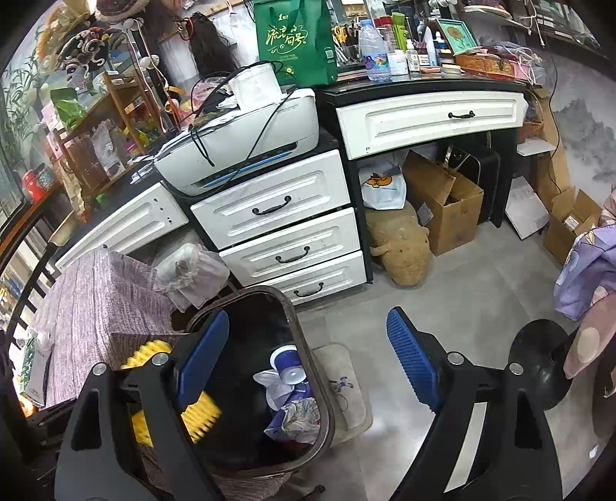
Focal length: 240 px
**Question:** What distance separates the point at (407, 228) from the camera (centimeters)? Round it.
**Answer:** 81cm.

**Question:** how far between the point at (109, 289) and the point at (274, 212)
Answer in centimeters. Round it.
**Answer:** 48cm.

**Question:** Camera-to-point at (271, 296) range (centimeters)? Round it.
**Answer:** 38cm.

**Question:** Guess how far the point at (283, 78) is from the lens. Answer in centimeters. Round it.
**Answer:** 50cm.

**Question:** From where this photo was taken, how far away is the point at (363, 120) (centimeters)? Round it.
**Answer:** 52cm.

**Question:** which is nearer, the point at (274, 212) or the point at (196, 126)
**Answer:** The point at (196, 126).

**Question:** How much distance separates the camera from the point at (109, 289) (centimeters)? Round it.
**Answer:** 24cm.

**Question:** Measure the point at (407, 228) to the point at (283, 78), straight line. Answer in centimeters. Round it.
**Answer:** 64cm.

